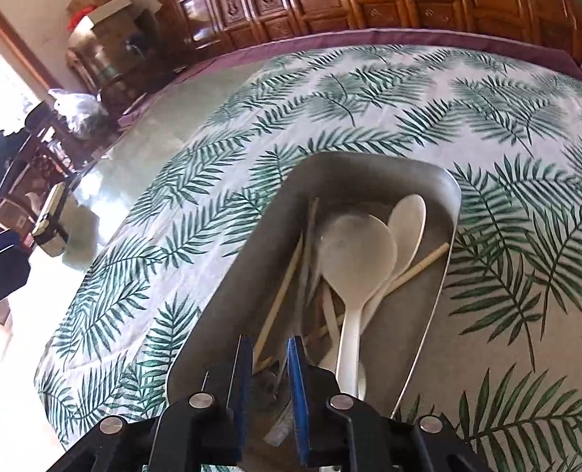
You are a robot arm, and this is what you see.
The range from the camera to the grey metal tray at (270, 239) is 204 mm.
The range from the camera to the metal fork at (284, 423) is 154 mm.
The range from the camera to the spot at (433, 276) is 184 mm.
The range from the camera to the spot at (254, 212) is 285 mm.
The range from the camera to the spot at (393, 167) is 195 mm.
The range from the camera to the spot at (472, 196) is 212 mm.
